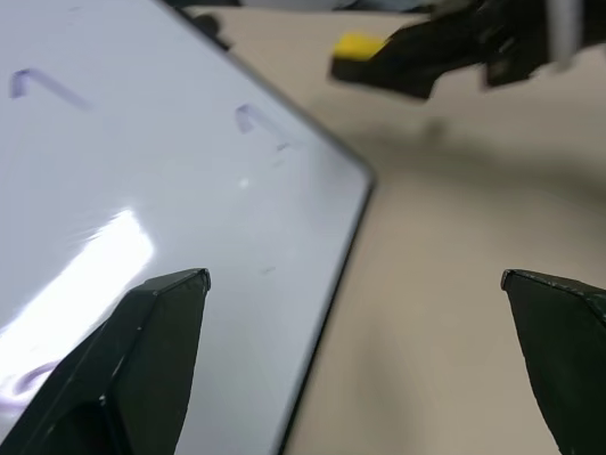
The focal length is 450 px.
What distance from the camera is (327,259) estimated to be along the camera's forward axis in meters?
0.189

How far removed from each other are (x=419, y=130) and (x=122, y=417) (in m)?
0.273

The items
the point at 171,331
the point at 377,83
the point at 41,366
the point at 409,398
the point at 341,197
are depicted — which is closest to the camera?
the point at 171,331

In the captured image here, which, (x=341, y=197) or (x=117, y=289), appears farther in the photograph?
(x=341, y=197)

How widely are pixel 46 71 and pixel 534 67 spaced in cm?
22.2

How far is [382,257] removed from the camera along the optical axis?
8.45 inches

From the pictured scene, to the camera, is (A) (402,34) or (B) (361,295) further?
(A) (402,34)

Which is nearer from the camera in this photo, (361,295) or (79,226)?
(79,226)

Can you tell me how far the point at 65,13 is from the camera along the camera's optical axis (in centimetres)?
18.3

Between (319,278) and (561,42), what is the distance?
0.160m

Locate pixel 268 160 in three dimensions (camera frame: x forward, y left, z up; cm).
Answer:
(20.3, 1.5, 3.0)

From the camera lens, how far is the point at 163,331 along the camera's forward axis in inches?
2.94

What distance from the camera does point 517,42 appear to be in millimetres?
220

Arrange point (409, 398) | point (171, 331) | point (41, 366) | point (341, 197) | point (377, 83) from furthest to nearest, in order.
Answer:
point (377, 83) > point (341, 197) > point (409, 398) > point (41, 366) > point (171, 331)

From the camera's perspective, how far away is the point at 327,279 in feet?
0.601

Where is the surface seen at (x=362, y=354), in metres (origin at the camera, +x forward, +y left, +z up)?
(0.175, -0.024, -0.050)

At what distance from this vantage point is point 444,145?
284mm

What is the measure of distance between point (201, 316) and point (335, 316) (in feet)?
0.319

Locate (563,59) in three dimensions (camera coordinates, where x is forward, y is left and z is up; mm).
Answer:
(214, -126, 82)

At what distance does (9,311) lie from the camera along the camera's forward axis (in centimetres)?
11.9

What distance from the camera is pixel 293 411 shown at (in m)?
0.148

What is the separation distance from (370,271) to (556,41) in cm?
14.1
